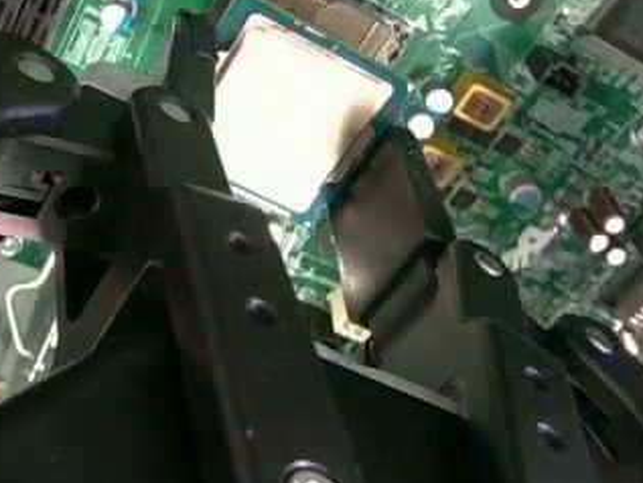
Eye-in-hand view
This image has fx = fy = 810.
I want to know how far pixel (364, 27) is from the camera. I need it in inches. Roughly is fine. Estimated at 7 in.
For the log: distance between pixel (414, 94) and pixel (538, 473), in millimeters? About 122 mm.
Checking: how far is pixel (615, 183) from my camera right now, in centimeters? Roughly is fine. Roughly 21 cm.
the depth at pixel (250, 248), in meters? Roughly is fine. It's roughly 0.09 m from the lens.
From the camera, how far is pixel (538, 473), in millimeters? The depth is 84 mm.
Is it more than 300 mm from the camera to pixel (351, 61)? no
